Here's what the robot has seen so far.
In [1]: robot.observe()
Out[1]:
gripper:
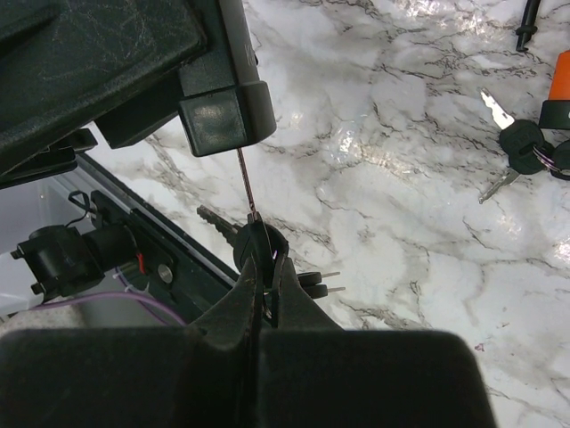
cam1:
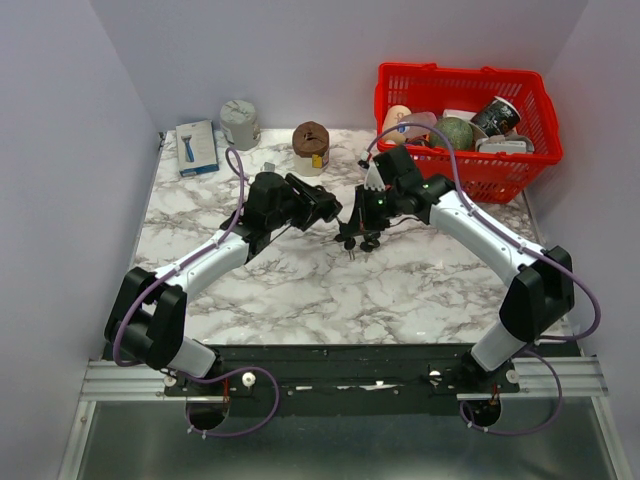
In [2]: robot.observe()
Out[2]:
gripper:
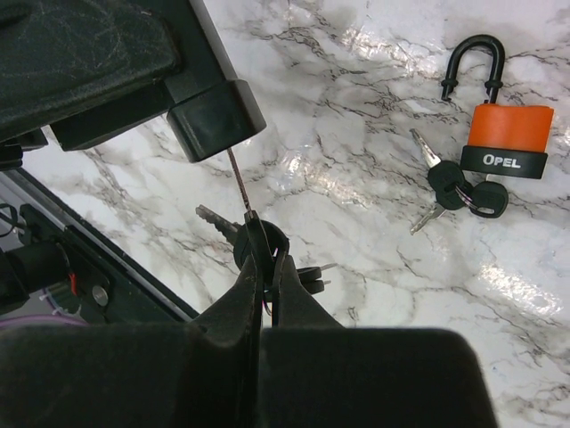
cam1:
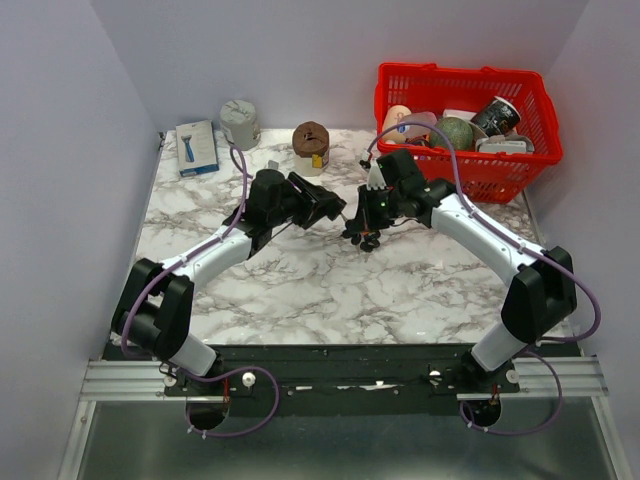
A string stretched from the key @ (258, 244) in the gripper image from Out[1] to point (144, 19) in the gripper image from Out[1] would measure 0.09 m.
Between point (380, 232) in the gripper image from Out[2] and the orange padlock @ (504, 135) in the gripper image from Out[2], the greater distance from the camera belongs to point (380, 232) in the gripper image from Out[2].
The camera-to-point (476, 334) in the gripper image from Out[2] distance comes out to 0.27 m.
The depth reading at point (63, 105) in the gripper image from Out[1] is 0.09 m.
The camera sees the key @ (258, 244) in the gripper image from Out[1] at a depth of 0.14 m.
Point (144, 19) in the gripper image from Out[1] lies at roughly 0.08 m from the camera.
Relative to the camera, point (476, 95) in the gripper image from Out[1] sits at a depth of 0.23 m.
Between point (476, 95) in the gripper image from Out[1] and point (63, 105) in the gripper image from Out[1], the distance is 0.24 m.
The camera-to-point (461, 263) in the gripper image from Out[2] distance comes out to 0.26 m.
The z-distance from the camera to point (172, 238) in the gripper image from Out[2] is 0.39 m.
